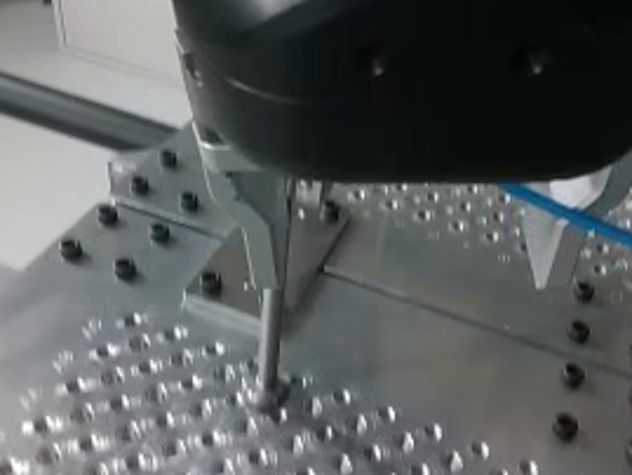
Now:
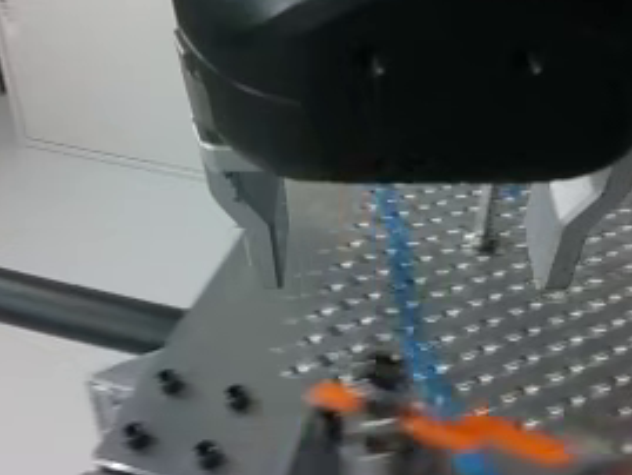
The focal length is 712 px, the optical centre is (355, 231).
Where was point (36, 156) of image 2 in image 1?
[73, 63]
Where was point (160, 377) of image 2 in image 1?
[163, 155]
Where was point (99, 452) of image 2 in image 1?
[113, 192]
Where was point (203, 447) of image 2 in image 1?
[188, 196]
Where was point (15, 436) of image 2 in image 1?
hidden
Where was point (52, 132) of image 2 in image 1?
[90, 42]
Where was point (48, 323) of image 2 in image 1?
[80, 131]
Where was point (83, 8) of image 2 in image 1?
out of view
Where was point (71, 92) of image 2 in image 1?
[111, 5]
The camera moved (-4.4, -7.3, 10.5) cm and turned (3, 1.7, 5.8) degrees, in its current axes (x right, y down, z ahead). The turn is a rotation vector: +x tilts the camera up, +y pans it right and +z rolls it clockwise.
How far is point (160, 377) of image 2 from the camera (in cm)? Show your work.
Same point in image 1: (163, 155)
Lens distortion: small
Corrected for the turn = (163, 155) rotated by (-3, -1.7, -5.8) degrees = (136, 213)
Disparity in y = 213 - 377 = -164 px
Pixels from centre = 213 - 231 = -18 px
Depth = (focal length * move down - pixels from centre * move ahead) / disparity = (712 * (-7.3) - (-18) * 10.5) / (-164) = (-5197.6 - (-189)) / (-164) = -5008.6 / (-164) = 30.5 cm
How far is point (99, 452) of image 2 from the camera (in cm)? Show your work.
Same point in image 1: (113, 192)
Lens distortion: small
Corrected for the turn = (113, 192) rotated by (-3, -1.7, -5.8) degrees = (89, 255)
Disparity in y = 255 - 452 = -197 px
Pixels from centre = 255 - 231 = 24 px
Depth = (focal length * move down - pixels from centre * move ahead) / disparity = (712 * (-7.3) - 24 * 10.5) / (-197) = (-5197.6 - 252) / (-197) = -5449.6 / (-197) = 27.7 cm
